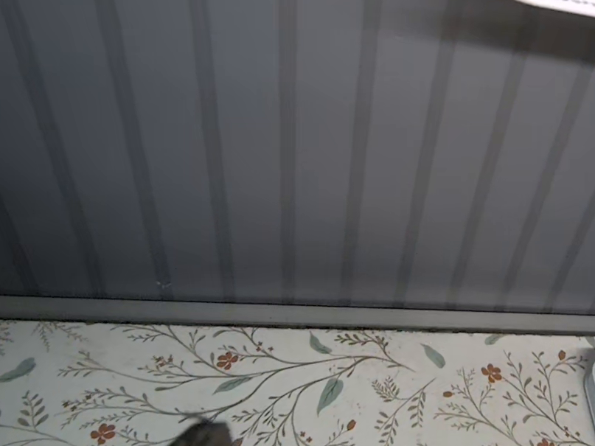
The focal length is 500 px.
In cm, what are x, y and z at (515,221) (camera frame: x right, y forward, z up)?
(20.4, 44.0, -0.1)

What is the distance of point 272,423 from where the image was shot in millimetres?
445

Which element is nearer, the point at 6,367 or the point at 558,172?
the point at 558,172

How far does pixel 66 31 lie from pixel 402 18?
22.4cm

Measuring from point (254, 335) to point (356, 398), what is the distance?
0.358 feet

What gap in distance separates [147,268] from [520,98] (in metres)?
0.37

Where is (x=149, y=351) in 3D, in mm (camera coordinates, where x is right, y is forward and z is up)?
(-113, 498, -98)

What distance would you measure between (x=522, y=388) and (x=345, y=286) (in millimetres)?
197

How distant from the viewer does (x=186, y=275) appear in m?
0.54

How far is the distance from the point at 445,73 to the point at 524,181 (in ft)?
0.42

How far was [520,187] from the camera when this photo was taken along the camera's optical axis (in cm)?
41.4

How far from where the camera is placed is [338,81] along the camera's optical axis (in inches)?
14.84

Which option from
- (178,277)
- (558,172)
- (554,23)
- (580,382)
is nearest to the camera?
(554,23)

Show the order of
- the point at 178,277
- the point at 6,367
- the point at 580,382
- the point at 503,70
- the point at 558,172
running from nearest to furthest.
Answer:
the point at 503,70
the point at 558,172
the point at 580,382
the point at 6,367
the point at 178,277

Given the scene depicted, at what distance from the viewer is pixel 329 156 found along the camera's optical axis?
0.42 meters

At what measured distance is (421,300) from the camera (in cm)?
52.9

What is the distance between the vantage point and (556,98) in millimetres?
352

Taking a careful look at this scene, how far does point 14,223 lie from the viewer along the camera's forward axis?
0.52 meters

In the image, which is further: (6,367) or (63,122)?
(6,367)

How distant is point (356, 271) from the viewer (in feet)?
1.67

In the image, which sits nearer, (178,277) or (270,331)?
(270,331)

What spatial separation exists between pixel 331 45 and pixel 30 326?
0.34 metres

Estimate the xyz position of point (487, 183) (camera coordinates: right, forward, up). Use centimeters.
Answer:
(16.8, 41.8, 3.1)
